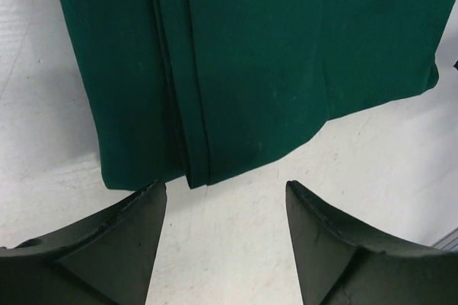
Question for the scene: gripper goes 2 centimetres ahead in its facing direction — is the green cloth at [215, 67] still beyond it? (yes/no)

Yes.

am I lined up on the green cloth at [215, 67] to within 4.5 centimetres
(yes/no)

Yes.

